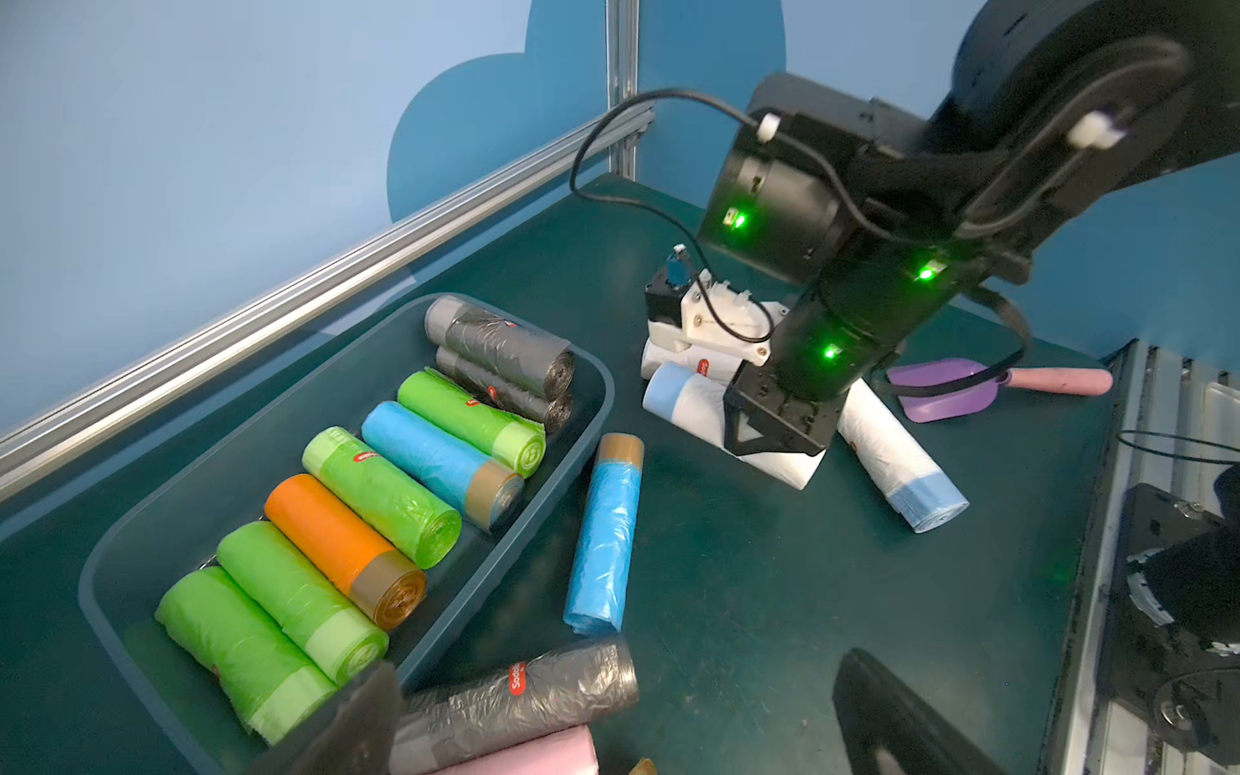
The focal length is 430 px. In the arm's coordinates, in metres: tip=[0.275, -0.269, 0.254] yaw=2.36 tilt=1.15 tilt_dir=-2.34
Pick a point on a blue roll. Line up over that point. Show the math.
Blue roll: at (604, 544)
Where the gripper would land: (616, 749)
Gap right in the picture ≈ -0.007 m
Gap up in the picture ≈ 0.112 m
Picture right, in the arm's axes = (cos(yaw), sin(yaw)) = (cos(2.36), sin(2.36)) = (-0.710, 0.704)
Picture up, in the arm's axes = (-sin(yaw), cos(yaw)) = (-0.704, -0.710)
Move = gap right × picture right + gap up × picture up = -0.007 × (-0.710, 0.704) + 0.112 × (-0.704, -0.710) = (-0.074, -0.084) m
Goal = tip + move = (0.275, -0.269) + (-0.074, -0.084) = (0.201, -0.353) m
Distance to move = √((-0.074)² + (-0.084)²) = 0.112 m
Already lined up (within 0.02 m)? 0.112 ≥ 0.02, so no
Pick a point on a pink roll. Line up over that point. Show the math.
Pink roll: at (570, 746)
Where the gripper would land: (616, 749)
Gap right in the picture ≈ -0.027 m
Gap up in the picture ≈ 0.000 m
Picture right, in the arm's axes = (cos(yaw), sin(yaw)) = (cos(2.36), sin(2.36)) = (-0.710, 0.704)
Picture up, in the arm's axes = (-sin(yaw), cos(yaw)) = (-0.704, -0.710)
Move = gap right × picture right + gap up × picture up = -0.027 × (-0.710, 0.704) + 0.000 × (-0.704, -0.710) = (0.019, -0.019) m
Goal = tip + move = (0.275, -0.269) + (0.019, -0.019) = (0.294, -0.288) m
Distance to move = √(0.019² + (-0.019)²) = 0.027 m
Already lined up (within 0.02 m)? 0.027 ≥ 0.02, so no
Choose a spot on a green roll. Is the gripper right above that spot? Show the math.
Green roll: at (273, 684)
Where the gripper would land: (616, 749)
Gap right in the picture ≈ -0.213 m
Gap up in the picture ≈ 0.028 m
Picture right, in the arm's axes = (cos(yaw), sin(yaw)) = (cos(2.36), sin(2.36)) = (-0.710, 0.704)
Picture up, in the arm's axes = (-sin(yaw), cos(yaw)) = (-0.704, -0.710)
Move = gap right × picture right + gap up × picture up = -0.213 × (-0.710, 0.704) + 0.028 × (-0.704, -0.710) = (0.132, -0.170) m
Goal = tip + move = (0.275, -0.269) + (0.132, -0.170) = (0.407, -0.439) m
Distance to move = √(0.132² + (-0.170)²) = 0.215 m
Lined up (within 0.02 m)? 0.215 ≥ 0.02, so no
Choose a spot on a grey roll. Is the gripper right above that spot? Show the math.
Grey roll: at (523, 353)
Where the gripper would land: (616, 749)
Gap right in the picture ≈ -0.078 m
Gap up in the picture ≈ 0.250 m
Picture right, in the arm's axes = (cos(yaw), sin(yaw)) = (cos(2.36), sin(2.36)) = (-0.710, 0.704)
Picture up, in the arm's axes = (-sin(yaw), cos(yaw)) = (-0.704, -0.710)
Move = gap right × picture right + gap up × picture up = -0.078 × (-0.710, 0.704) + 0.250 × (-0.704, -0.710) = (-0.121, -0.232) m
Goal = tip + move = (0.275, -0.269) + (-0.121, -0.232) = (0.154, -0.501) m
Distance to move = √((-0.121)² + (-0.232)²) = 0.262 m
Lined up (within 0.02 m)? 0.262 ≥ 0.02, so no
